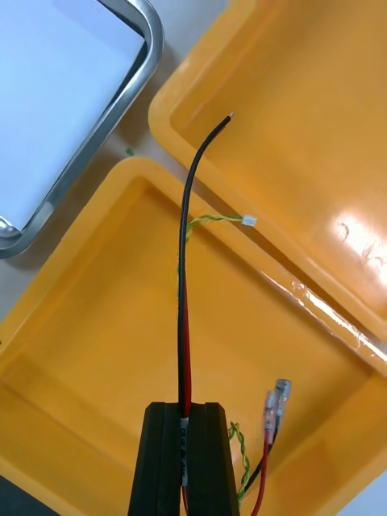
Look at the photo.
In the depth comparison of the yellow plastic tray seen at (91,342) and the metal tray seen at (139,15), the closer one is the metal tray.
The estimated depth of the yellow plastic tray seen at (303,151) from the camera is twenty-nine centimetres.
